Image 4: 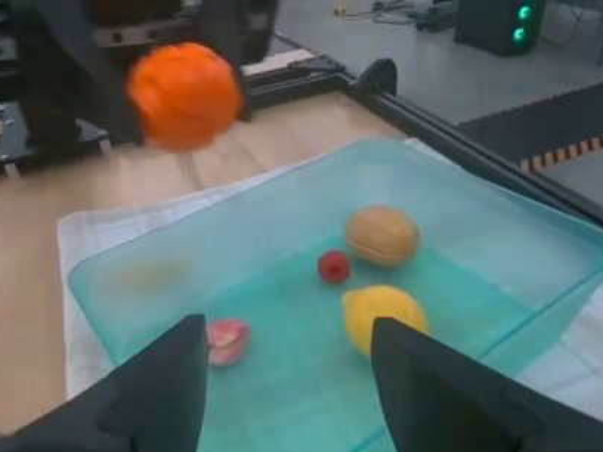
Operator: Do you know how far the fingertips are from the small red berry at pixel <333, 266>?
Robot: 9.3 inches
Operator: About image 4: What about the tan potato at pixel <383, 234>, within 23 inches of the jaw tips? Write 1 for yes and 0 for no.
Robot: 1
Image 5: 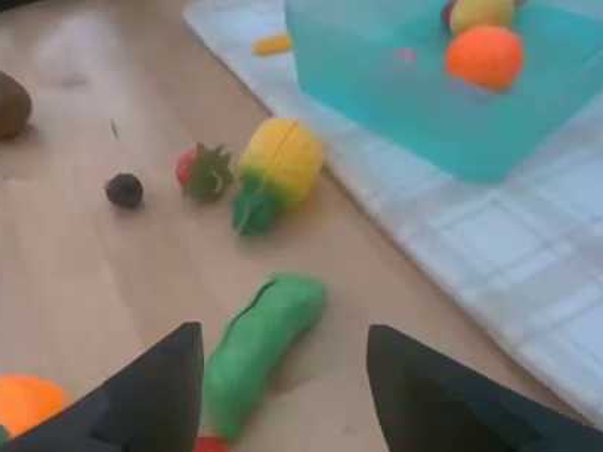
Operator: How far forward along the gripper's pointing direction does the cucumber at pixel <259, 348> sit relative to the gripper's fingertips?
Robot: 3.7 inches
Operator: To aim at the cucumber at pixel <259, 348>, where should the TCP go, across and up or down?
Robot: left: 0.3 inches / down: 2.3 inches
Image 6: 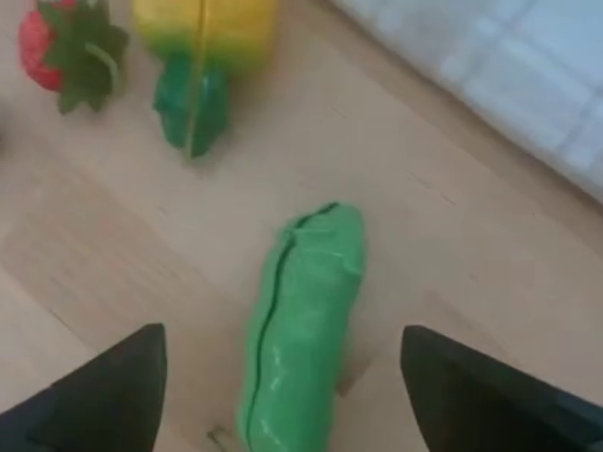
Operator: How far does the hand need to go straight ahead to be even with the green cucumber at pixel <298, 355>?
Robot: 1.0 inches
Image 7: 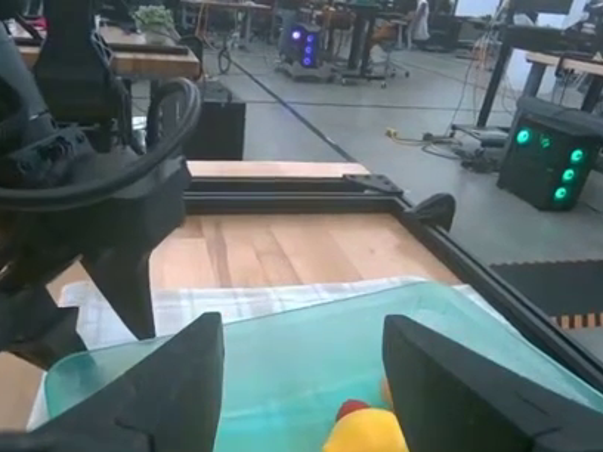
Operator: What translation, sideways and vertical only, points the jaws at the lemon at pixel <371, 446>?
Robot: right: 2.0 inches / down: 4.6 inches
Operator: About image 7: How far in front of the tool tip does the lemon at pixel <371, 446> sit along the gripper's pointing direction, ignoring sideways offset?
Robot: 3.8 inches
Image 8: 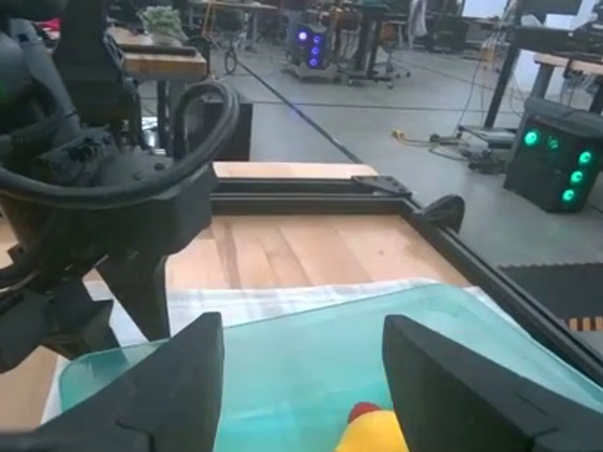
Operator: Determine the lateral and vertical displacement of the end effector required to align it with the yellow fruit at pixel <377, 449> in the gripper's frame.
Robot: right: 2.1 inches / down: 4.7 inches
